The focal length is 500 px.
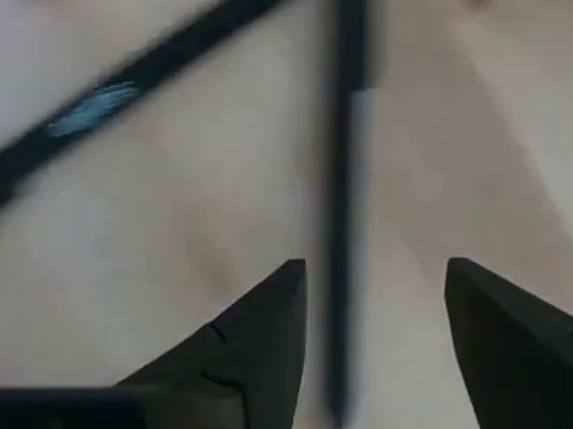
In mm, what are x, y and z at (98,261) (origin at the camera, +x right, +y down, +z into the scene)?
(-54, 14, 150)

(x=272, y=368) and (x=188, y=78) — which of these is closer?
(x=272, y=368)

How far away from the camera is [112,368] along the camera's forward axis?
153 millimetres

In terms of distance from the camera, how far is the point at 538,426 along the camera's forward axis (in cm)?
6.7

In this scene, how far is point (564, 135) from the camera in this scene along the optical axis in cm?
13.6

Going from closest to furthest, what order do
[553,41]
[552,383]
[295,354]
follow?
[552,383] → [295,354] → [553,41]

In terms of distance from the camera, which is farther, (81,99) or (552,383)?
(81,99)

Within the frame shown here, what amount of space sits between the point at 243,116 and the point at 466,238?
74 mm

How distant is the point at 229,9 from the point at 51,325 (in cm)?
10.5

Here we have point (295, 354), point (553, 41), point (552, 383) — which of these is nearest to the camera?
point (552, 383)

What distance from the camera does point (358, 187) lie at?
142 millimetres

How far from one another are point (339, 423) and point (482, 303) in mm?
83

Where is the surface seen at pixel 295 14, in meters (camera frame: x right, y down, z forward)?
(0.003, -0.056, 0.138)

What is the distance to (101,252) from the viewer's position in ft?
0.490

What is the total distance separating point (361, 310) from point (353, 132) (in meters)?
0.052

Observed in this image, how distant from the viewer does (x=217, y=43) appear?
140 millimetres

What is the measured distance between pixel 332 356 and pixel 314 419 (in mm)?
20

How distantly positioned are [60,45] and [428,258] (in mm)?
121

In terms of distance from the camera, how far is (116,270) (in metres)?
0.150

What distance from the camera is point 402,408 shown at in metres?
0.148

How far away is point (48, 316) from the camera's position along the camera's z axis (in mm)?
153

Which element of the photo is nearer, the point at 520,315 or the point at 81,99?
the point at 520,315

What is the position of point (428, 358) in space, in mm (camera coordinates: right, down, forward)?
(43, 43, 145)
